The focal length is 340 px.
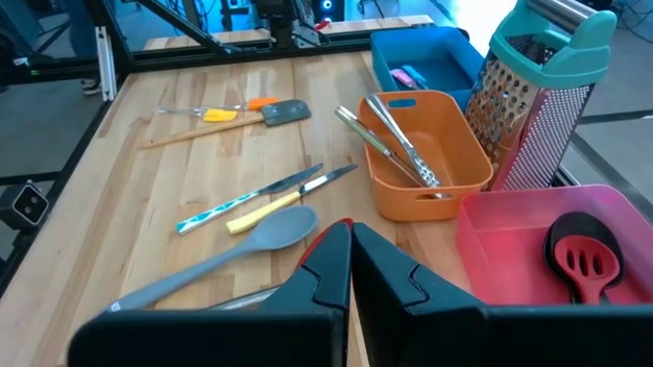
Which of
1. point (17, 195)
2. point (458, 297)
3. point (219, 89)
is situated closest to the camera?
point (458, 297)

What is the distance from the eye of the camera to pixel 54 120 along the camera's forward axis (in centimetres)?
214.4

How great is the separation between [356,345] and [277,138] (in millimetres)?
359

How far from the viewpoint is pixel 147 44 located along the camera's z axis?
84.1 cm

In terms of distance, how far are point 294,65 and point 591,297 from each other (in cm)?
66.5

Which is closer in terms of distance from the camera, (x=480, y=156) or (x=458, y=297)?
(x=458, y=297)

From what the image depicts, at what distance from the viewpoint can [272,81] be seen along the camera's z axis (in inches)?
28.24

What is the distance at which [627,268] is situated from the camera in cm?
38.2

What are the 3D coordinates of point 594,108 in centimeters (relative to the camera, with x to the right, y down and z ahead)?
(160.9, -44.9, 203.7)

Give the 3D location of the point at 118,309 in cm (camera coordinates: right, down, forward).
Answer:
(-22.8, 13.8, 36.7)

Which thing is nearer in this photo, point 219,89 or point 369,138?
point 369,138

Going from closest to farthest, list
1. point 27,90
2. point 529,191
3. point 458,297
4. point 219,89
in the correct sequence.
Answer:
point 458,297
point 529,191
point 219,89
point 27,90

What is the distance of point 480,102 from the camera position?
45.4 cm

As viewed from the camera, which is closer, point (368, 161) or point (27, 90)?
point (368, 161)

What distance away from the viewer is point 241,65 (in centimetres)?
77.3

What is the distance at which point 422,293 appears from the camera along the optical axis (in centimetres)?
6.4

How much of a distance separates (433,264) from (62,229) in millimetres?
496

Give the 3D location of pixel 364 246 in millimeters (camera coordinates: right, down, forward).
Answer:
(10, 16, 88)

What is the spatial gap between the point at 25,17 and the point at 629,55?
15.666 ft

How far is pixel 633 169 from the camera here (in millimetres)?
1682

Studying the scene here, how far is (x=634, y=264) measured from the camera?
1.234ft

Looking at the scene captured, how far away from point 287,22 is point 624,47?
3.045m

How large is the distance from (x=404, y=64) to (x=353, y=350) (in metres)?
0.614
